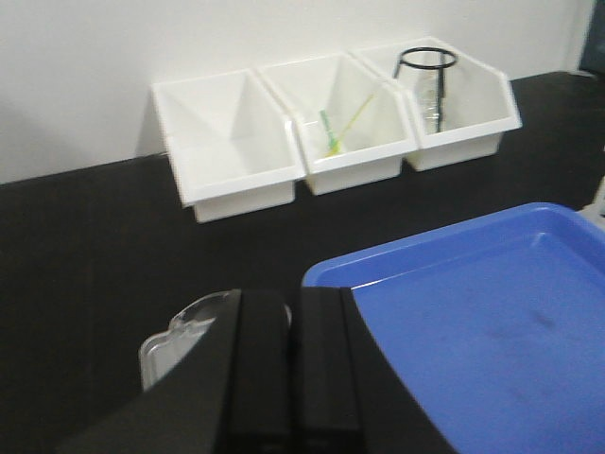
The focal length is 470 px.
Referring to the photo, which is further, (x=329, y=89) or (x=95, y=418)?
(x=329, y=89)

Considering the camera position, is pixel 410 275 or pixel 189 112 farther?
pixel 189 112

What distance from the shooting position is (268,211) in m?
0.612

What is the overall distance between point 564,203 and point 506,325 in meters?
0.234

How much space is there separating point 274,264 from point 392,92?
0.279m

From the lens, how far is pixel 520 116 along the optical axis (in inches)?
30.73

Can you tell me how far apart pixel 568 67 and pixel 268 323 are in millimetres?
1017

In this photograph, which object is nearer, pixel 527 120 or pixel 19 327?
pixel 19 327

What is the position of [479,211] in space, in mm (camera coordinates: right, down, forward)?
(233, 2, 591)

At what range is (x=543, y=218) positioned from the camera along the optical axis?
543mm

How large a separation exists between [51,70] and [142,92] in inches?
4.65

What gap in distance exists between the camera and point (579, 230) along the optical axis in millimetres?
517

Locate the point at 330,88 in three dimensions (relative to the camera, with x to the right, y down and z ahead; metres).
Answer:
(0.059, -0.198, 0.766)

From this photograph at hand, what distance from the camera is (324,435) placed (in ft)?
0.238

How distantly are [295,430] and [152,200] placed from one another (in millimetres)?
605

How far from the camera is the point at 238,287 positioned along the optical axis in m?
0.511

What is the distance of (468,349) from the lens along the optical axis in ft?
1.418

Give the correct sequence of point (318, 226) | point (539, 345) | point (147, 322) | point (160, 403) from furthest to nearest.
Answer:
point (318, 226) → point (147, 322) → point (539, 345) → point (160, 403)

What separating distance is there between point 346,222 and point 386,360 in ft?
1.627

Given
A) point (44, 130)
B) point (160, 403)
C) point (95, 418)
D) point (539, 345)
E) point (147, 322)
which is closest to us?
point (160, 403)

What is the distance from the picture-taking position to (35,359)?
45.1 cm

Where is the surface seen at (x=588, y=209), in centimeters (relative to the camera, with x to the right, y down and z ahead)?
(34.4, -0.1, 55.4)

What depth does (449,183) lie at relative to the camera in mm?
642
